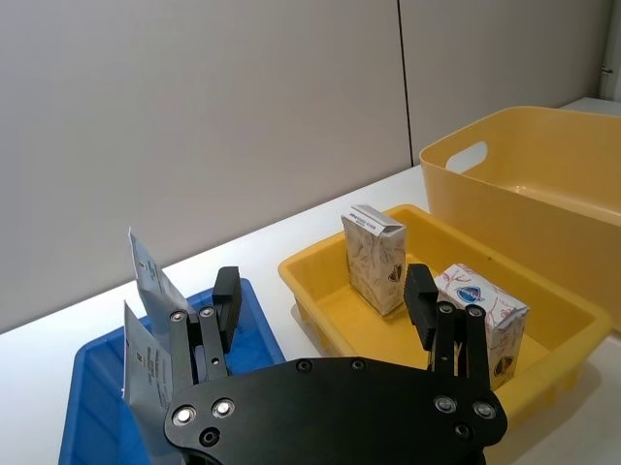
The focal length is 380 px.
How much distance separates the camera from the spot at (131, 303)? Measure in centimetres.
Depth: 54.8 centimetres.
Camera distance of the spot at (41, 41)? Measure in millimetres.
409 millimetres or so.
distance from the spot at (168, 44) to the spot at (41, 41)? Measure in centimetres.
Best guess: 13.1 centimetres.
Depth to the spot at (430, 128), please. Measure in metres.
Estimated at 0.674 metres.
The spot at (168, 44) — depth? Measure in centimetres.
I'd estimate 45.8 centimetres.
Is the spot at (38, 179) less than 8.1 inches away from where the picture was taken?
nope
